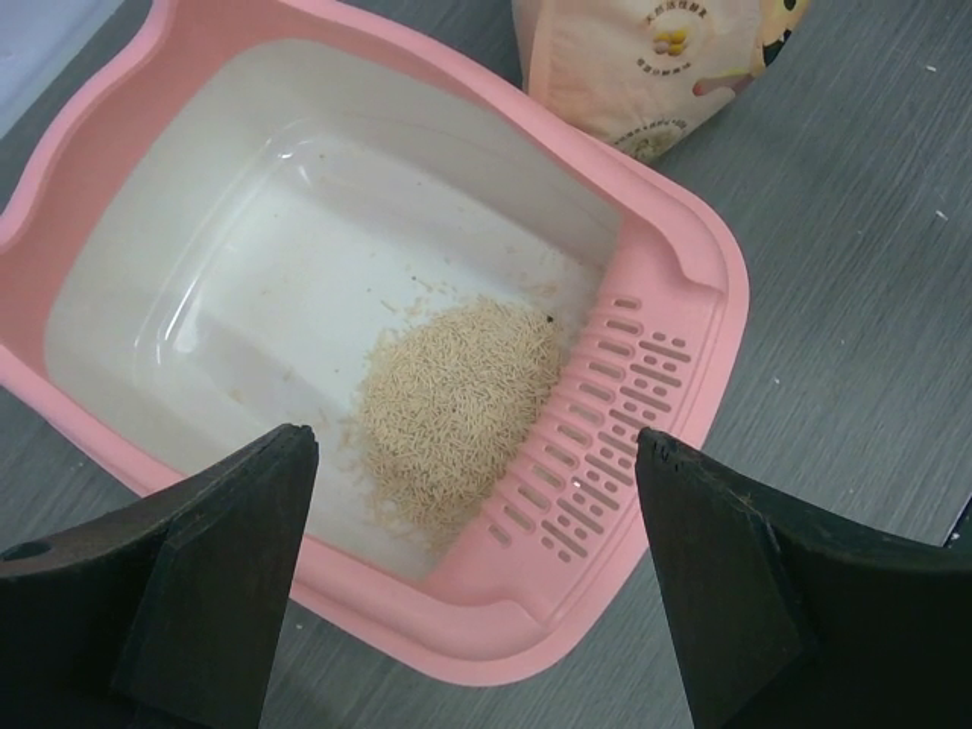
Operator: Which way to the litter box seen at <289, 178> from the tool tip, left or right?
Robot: Left
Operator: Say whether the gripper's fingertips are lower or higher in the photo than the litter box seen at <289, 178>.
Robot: Lower
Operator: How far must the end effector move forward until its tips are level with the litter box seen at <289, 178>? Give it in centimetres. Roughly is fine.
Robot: 30 cm
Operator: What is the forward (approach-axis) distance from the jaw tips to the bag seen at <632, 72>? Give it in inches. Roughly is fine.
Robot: 9 in
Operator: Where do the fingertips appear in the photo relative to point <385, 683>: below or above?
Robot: Above
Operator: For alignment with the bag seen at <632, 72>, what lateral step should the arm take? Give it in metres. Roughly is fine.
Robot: 0.08 m right
